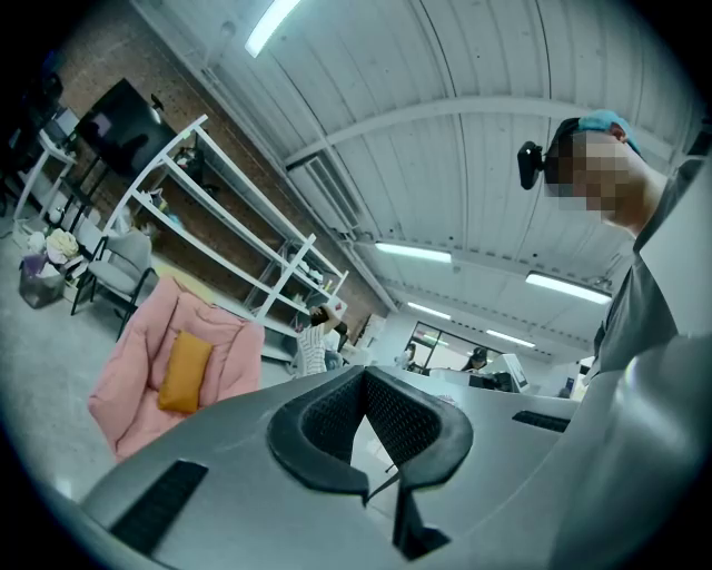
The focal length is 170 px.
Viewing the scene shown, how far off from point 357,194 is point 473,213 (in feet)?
5.14

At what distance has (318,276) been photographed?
285.0 cm

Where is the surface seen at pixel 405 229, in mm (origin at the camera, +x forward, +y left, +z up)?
(2718, -755, 930)

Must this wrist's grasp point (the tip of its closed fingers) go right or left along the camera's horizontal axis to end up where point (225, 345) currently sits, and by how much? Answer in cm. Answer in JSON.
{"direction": "left", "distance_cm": 77.2}

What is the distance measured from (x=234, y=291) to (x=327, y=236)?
208.7cm

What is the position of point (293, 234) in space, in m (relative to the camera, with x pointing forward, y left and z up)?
(2.423, 1.045, 0.776)

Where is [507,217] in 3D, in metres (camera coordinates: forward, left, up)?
(1.504, -1.708, 0.781)

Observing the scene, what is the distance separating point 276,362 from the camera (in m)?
2.71

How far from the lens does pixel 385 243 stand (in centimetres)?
268.2

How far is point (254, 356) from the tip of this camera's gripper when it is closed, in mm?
975

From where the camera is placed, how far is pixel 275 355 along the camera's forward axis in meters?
2.43

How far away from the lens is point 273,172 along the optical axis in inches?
87.75

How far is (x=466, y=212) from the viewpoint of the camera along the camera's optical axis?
69.80 inches

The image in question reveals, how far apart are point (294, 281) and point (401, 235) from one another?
2183mm

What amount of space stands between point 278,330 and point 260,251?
1.29 m

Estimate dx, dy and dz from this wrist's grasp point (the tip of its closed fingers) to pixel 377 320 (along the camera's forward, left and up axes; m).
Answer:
(5.327, -0.544, -1.119)

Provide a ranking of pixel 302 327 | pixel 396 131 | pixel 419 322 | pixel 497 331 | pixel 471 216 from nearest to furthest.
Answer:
pixel 396 131, pixel 471 216, pixel 302 327, pixel 497 331, pixel 419 322

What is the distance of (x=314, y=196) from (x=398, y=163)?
1471 mm

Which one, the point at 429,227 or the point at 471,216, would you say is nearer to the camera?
the point at 471,216

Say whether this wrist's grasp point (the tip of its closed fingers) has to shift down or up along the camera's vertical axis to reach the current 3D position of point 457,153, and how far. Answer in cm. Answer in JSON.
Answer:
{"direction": "up", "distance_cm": 134.8}

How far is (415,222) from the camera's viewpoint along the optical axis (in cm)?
244.0

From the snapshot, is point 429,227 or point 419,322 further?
point 419,322

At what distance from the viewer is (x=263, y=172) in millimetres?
2109

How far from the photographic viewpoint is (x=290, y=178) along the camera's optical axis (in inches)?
92.78

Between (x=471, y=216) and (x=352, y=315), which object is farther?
(x=352, y=315)

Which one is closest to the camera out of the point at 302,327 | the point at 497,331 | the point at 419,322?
the point at 302,327

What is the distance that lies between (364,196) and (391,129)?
3.832ft
